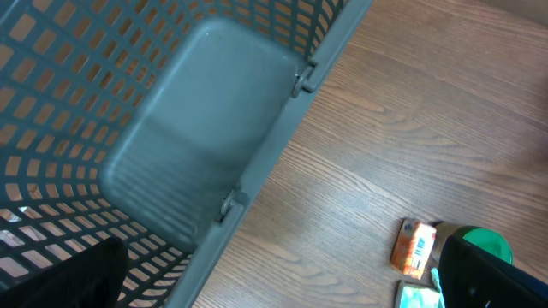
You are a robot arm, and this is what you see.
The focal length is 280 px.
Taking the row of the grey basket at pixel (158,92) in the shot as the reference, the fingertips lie below it.
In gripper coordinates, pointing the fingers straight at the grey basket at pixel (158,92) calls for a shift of 19.5 cm to the left and 3.9 cm down.
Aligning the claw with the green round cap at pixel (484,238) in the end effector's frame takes 26.5 cm to the right and 17.6 cm down.
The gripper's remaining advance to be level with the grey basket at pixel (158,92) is 39.2 cm.
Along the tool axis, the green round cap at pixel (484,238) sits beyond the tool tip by 19.7 cm.
